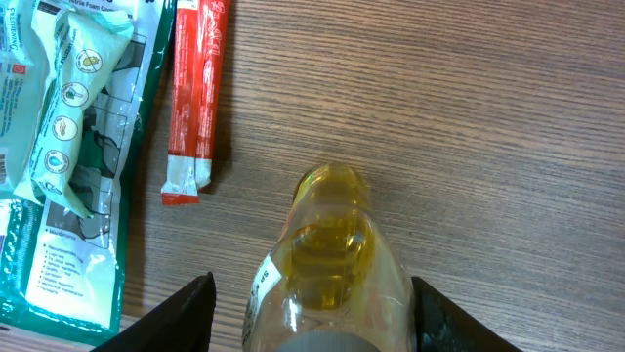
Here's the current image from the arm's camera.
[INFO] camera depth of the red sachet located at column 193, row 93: 183 mm
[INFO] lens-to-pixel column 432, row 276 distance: 207 mm
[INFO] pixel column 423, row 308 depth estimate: 79 mm
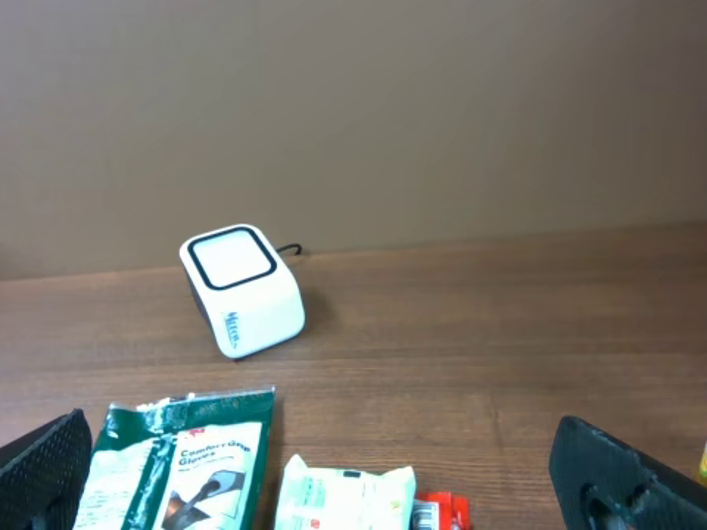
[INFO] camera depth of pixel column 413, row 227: 623 mm
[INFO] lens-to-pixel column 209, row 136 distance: 573 mm
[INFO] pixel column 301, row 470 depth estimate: 290 mm
